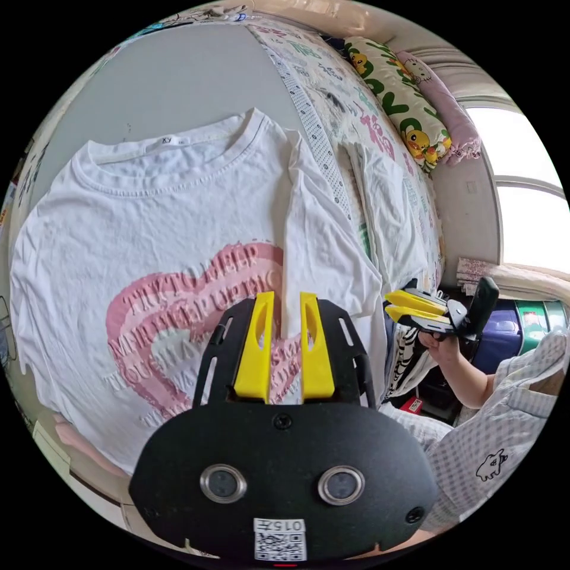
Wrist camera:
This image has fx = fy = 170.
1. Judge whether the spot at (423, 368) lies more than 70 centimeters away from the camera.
Nope.
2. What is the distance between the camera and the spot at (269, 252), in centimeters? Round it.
21 centimeters or so.
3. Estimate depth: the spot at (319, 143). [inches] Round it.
I'd estimate 10 inches.
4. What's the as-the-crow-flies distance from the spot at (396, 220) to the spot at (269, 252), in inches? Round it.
Somewhere around 15 inches.
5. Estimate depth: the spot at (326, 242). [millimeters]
Roughly 261 millimeters from the viewpoint.
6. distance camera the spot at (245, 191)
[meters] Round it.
About 0.19 meters from the camera.
